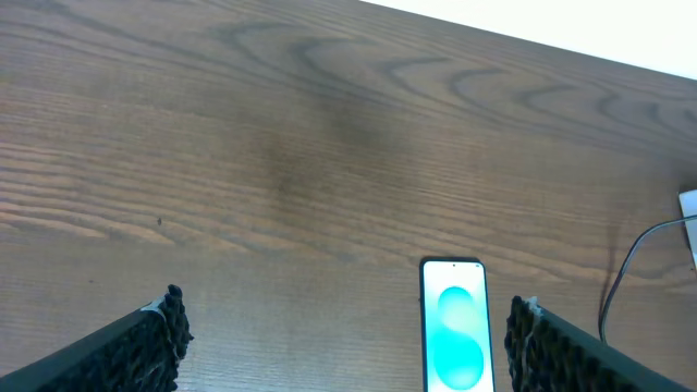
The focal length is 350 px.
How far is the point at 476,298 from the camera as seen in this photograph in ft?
1.26

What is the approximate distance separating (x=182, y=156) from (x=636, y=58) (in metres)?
0.68

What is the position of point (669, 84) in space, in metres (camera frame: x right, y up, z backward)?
(0.515, 0.181, -0.568)

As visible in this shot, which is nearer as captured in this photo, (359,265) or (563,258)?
(359,265)

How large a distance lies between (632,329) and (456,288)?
0.779 feet

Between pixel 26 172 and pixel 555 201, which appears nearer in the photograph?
pixel 26 172

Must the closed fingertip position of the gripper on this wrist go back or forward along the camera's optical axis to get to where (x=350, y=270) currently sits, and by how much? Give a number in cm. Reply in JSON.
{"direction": "forward", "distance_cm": 27.8}

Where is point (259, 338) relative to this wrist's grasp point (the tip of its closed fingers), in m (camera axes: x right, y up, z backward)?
(-0.087, -0.102, -0.242)

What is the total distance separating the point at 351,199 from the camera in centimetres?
39.6

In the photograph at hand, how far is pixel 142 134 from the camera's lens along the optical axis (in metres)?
0.37

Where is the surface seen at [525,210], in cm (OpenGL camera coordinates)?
(21.8, -1.8, -44.1)

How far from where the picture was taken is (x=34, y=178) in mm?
334

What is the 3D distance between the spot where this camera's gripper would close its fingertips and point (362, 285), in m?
0.28

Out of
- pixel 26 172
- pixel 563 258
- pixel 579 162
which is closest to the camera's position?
pixel 26 172

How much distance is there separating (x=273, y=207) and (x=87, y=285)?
182 mm

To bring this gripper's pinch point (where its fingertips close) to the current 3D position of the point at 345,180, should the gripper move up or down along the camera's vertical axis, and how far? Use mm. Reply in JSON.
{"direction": "up", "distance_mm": 52}

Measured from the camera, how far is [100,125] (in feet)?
1.19

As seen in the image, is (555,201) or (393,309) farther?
(555,201)

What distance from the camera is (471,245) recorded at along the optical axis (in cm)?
41.1

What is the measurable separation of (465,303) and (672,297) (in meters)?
0.30

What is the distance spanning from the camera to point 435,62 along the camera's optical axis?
478mm

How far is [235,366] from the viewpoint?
32.6 cm

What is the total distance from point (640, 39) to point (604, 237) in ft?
1.01

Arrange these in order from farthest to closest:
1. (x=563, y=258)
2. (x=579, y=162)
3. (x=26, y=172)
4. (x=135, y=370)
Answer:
(x=579, y=162), (x=563, y=258), (x=26, y=172), (x=135, y=370)

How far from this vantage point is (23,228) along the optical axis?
1.053 feet

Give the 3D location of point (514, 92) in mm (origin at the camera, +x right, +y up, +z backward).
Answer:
(228, 146, -493)

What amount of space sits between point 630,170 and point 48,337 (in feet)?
2.31
